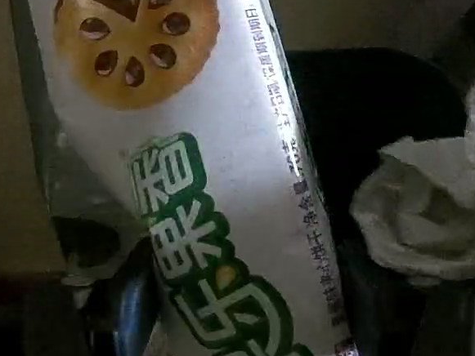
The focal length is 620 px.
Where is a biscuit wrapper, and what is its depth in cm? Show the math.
Position in the image: (159, 42)
Endpoints: (69, 139), (286, 74)
Size in pixels = √((286 − 69)² + (139 − 74)²) = 227 px
True size ≈ 5.1 cm
Depth = focal length × true size / size in pixels = 620 × 5.1 / 227 = 13.9 cm
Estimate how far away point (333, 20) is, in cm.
66.4
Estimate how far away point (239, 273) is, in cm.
12.8
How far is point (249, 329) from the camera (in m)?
0.128
